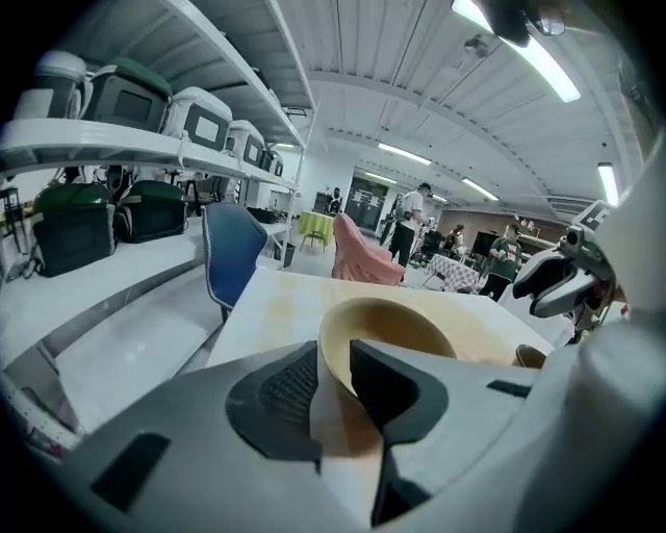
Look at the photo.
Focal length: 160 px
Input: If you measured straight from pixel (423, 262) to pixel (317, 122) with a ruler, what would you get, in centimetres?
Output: 471.9 cm.
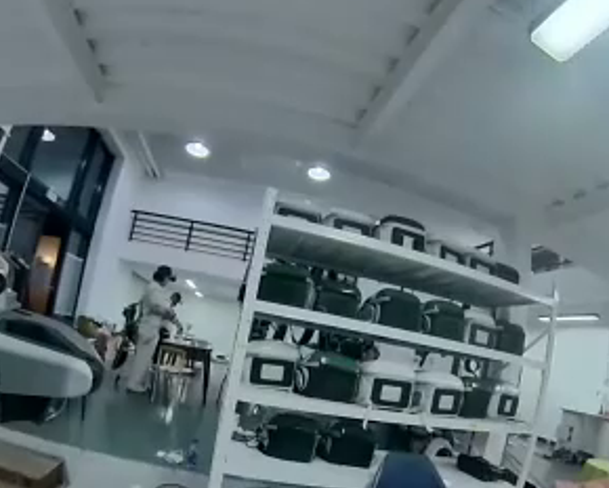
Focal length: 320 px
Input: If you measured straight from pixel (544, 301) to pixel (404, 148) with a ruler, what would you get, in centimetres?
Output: 146.1 cm.
